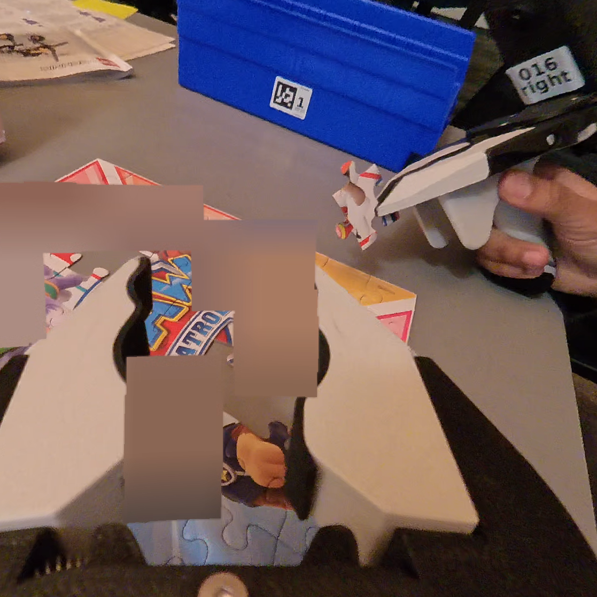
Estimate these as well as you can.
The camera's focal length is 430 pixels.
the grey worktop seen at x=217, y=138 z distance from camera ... 41 cm
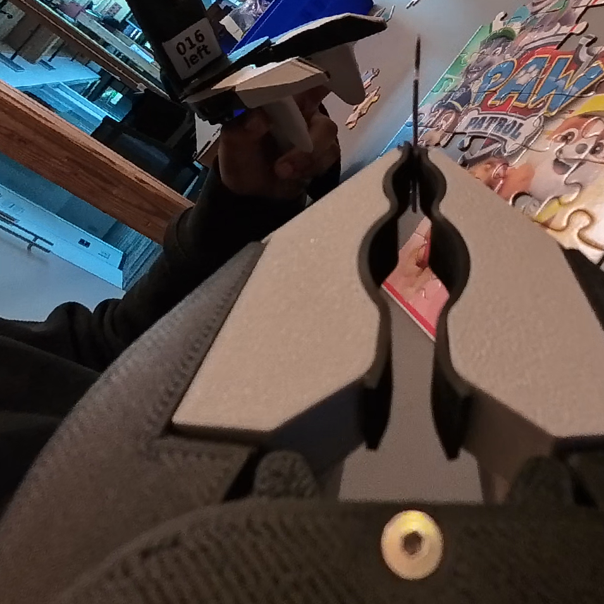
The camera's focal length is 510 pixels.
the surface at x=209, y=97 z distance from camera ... 31 cm
